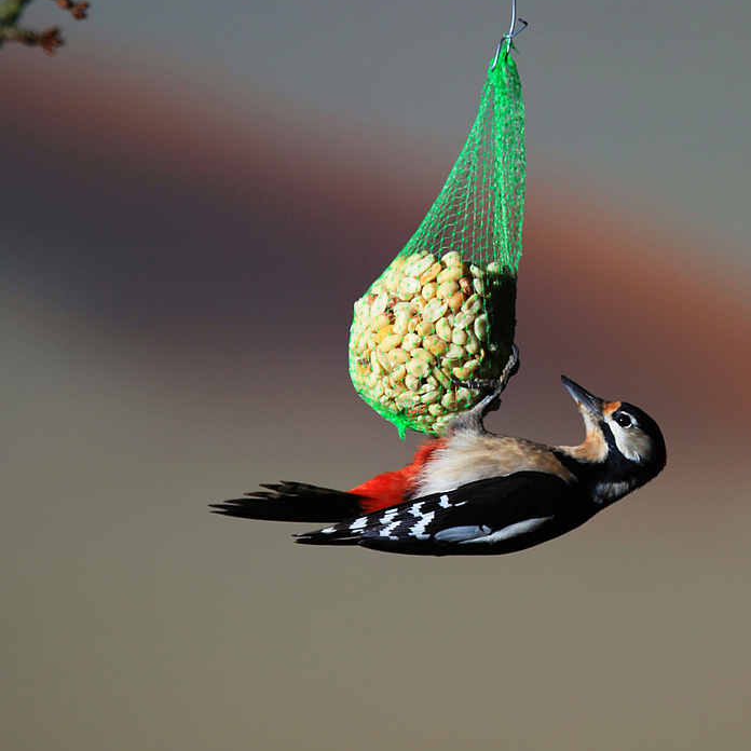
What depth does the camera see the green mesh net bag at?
roughly 710 millimeters

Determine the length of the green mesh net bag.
roughly 185 millimeters

